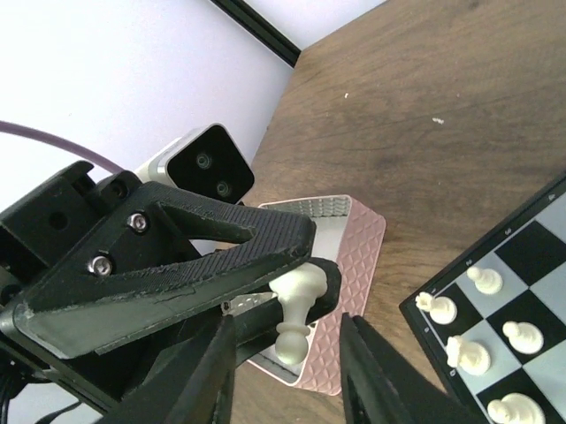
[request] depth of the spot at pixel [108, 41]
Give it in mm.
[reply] 577 mm
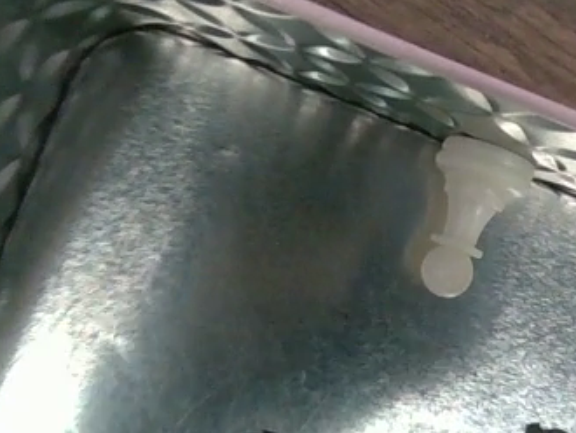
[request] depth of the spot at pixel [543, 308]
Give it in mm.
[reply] 118 mm
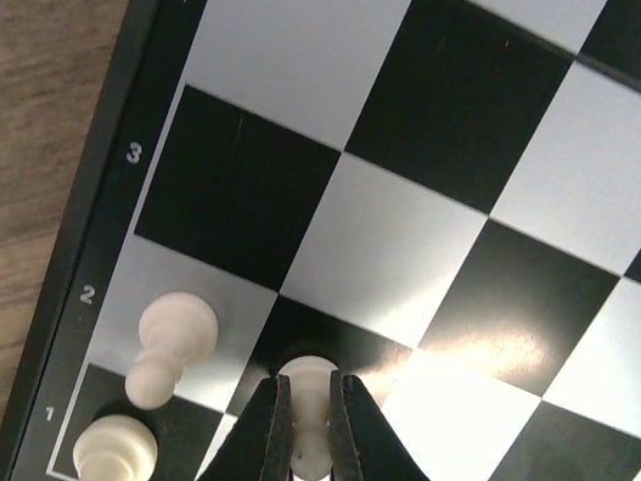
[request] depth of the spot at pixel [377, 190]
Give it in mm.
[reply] 92 mm
